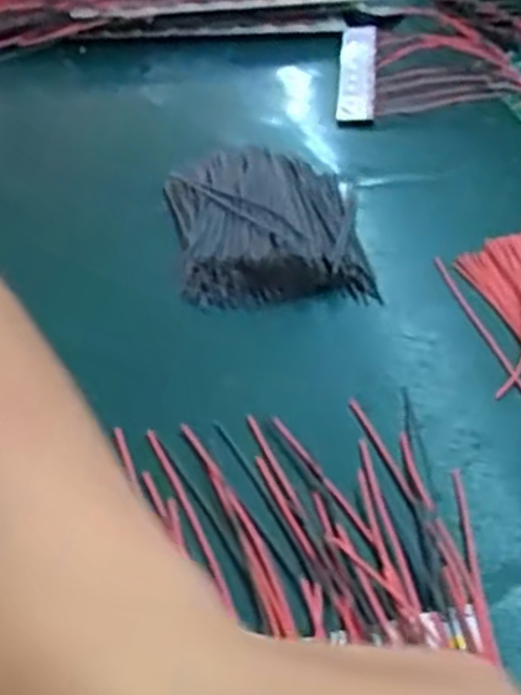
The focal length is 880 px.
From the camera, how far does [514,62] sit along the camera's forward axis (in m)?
0.644

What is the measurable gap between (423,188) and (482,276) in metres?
0.095

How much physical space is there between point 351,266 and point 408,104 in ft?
0.695

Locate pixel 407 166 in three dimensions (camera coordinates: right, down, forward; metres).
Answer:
(0.089, -0.106, 0.541)

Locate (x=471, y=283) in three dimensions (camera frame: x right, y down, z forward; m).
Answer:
(0.105, -0.031, 0.436)

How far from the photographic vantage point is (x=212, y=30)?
0.719 meters

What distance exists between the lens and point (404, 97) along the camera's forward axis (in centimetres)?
61.2

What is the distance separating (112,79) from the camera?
27.13 inches

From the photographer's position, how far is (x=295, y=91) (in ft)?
2.109

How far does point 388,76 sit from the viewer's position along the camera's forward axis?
0.642m

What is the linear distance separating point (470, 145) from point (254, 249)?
7.51 inches

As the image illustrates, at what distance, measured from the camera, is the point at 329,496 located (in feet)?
1.069

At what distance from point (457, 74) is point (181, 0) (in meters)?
0.231

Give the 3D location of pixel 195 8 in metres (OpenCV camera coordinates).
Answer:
(-0.044, -0.252, 0.724)

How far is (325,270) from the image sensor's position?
0.438 meters

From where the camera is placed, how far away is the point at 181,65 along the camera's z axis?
2.215 feet
